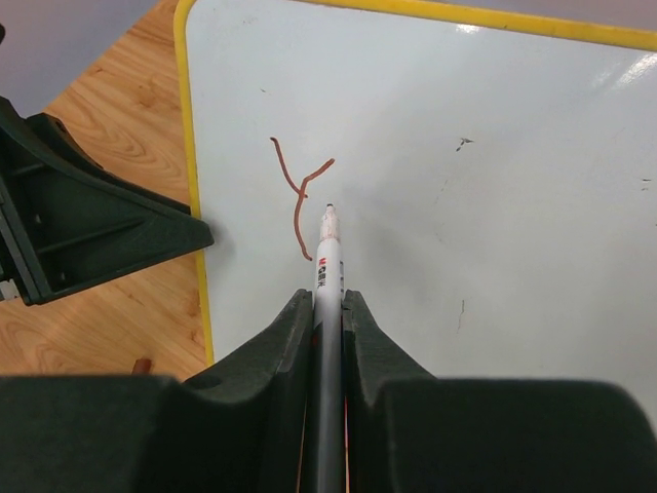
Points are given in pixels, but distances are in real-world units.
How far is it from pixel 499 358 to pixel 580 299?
0.055 m

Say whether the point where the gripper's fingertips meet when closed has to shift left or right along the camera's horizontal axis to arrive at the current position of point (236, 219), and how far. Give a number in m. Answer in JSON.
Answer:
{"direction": "left", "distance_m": 0.051}

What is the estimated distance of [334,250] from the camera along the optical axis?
0.165 m

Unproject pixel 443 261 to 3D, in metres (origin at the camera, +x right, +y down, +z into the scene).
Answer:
(0.056, 0.007, 0.213)

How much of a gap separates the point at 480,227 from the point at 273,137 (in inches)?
4.18

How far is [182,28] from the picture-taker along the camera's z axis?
0.660ft

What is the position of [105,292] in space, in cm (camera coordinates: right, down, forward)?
(-20.8, 4.3, 42.0)

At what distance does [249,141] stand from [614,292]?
0.183 m

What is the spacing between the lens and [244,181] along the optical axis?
232 mm

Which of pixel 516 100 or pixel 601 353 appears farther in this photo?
pixel 601 353

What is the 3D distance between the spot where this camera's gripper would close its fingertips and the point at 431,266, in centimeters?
8.5

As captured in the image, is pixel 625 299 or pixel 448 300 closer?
pixel 625 299

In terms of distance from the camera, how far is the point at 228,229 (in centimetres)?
25.1

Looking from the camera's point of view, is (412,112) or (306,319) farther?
(412,112)

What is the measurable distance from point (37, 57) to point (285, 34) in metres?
0.496

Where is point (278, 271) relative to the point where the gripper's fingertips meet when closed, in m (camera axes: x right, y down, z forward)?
(-0.029, -0.004, 0.105)

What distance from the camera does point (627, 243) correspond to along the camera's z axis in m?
0.177

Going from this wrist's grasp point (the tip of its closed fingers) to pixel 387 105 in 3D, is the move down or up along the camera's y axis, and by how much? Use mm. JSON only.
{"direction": "up", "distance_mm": 79}

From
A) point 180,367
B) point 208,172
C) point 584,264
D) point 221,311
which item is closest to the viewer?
point 584,264

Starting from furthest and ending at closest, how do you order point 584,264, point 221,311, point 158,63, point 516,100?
point 158,63, point 221,311, point 584,264, point 516,100

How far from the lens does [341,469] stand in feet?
0.296

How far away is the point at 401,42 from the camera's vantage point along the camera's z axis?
6.78 inches

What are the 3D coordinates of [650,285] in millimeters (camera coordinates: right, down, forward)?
(138, 17, 182)

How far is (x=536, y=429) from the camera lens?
0.031 meters

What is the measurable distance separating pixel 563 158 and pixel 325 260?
0.338 ft

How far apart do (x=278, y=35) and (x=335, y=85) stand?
0.032 m

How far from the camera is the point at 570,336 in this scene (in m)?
0.209
